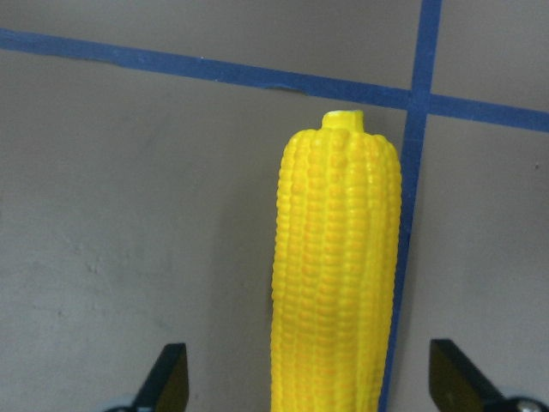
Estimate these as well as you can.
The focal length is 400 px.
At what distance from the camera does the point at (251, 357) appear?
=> roughly 19.0 cm
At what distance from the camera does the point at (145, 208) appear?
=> roughly 18.7 cm
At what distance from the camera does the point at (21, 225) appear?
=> roughly 18.7 cm
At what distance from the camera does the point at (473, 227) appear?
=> roughly 19.0 cm
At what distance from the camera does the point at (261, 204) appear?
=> roughly 18.9 cm
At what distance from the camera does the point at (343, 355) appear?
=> roughly 14.9 cm
